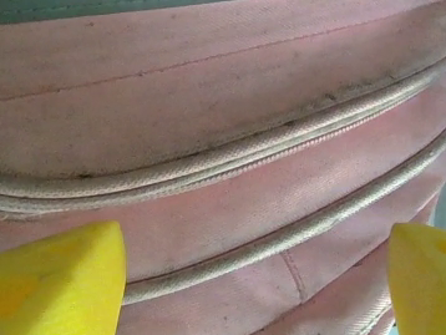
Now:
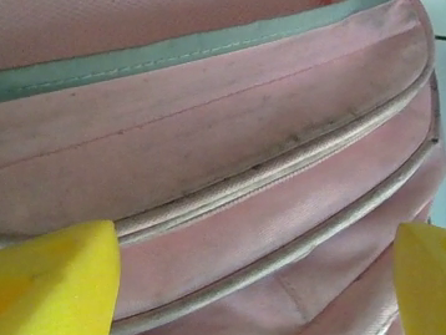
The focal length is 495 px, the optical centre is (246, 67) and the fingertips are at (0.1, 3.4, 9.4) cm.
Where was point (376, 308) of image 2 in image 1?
[372, 297]
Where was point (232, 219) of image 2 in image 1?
[254, 183]
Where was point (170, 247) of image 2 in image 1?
[186, 208]
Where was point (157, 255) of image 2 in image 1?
[171, 216]
